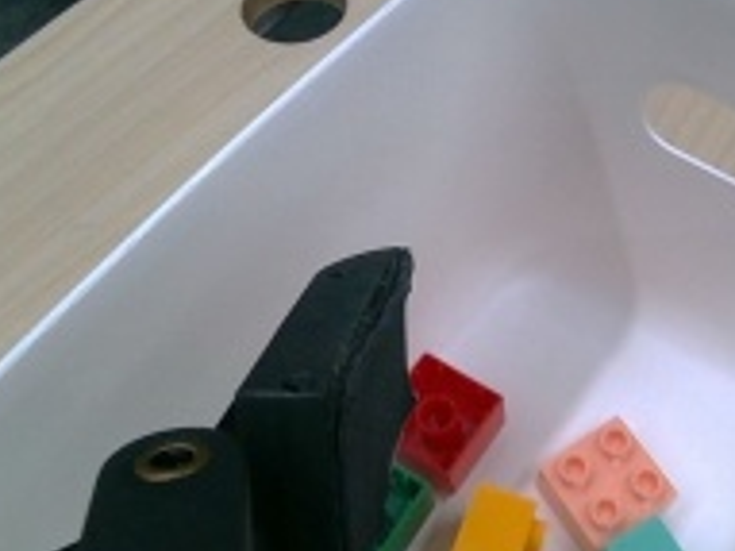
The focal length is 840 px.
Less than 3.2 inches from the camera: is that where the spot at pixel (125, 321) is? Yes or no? no
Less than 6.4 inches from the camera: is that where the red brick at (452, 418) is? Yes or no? no
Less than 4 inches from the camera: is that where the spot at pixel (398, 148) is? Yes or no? no
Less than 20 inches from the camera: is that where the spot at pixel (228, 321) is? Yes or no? yes
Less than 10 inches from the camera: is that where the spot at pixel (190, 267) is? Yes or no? yes
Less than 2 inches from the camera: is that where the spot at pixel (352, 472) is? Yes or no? no
